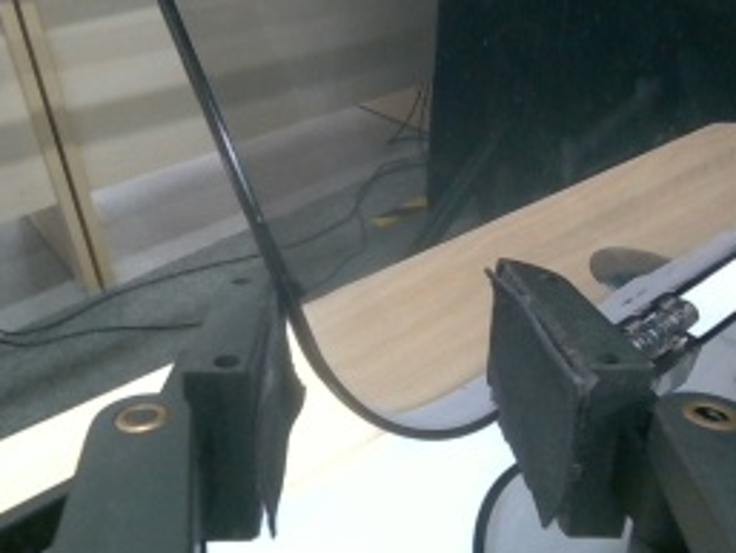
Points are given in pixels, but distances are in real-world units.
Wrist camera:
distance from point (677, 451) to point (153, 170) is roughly 137.4 centimeters
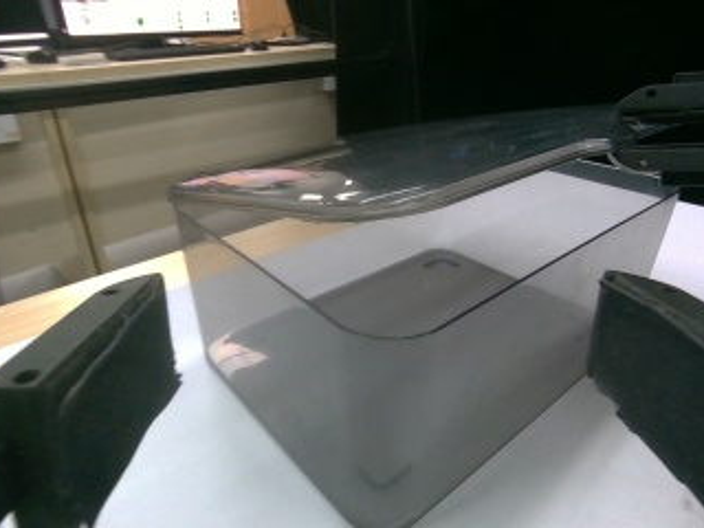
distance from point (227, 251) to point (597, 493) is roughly 18.6 centimeters
